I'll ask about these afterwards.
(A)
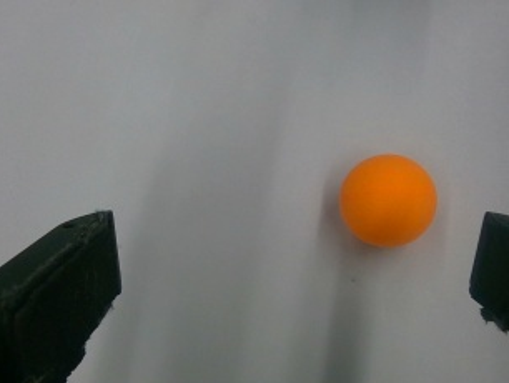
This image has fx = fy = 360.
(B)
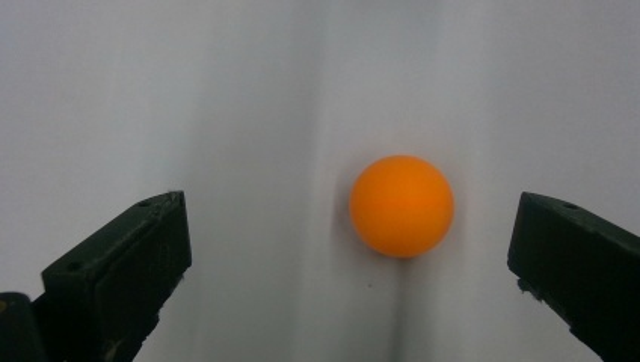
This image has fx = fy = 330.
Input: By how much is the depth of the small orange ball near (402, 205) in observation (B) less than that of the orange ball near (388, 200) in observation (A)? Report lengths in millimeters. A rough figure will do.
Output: 27
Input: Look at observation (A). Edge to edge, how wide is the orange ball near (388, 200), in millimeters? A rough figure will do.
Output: 39
